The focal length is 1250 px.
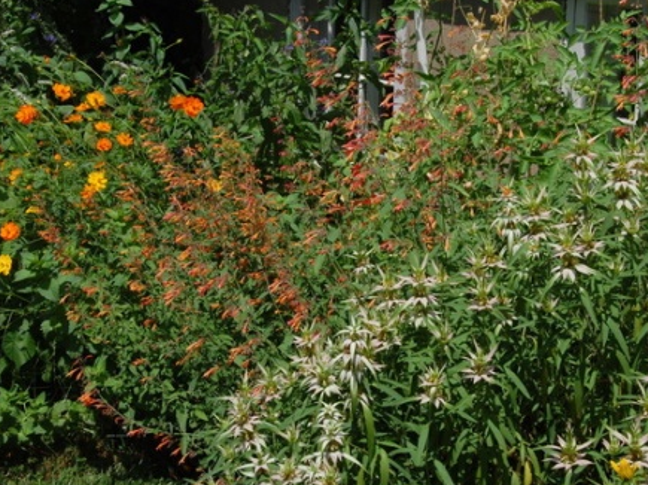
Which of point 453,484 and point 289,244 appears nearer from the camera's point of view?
point 453,484

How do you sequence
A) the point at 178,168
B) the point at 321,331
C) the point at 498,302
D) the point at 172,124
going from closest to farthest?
the point at 498,302 → the point at 321,331 → the point at 178,168 → the point at 172,124

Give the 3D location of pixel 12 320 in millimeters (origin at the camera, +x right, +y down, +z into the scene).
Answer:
(-1276, 321, 5129)

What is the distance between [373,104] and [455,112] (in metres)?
3.65

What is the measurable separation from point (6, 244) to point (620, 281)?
2.69m

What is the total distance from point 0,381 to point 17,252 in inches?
26.4

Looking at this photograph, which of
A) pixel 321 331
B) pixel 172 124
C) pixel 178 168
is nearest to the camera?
pixel 321 331

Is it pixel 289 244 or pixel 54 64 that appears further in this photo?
pixel 54 64

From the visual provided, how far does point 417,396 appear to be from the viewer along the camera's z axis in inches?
122

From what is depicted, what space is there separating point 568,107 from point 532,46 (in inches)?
10.5

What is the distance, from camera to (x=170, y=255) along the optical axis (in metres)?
4.46

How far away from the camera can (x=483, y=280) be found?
3.09 m

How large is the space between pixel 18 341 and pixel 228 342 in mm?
1239

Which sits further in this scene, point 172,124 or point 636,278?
point 172,124

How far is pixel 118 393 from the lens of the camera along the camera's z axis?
4.60 meters

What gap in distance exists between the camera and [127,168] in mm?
5174

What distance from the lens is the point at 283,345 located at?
3.90 metres

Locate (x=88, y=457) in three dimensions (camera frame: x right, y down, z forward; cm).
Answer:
(-98, 89, 518)

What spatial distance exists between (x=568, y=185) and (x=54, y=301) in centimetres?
214

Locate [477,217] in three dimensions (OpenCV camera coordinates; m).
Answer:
(0.48, -0.08, 3.94)

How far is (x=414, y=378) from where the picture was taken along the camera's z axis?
320 cm

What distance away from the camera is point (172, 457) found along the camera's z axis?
16.5ft

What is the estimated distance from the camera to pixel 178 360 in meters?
4.34
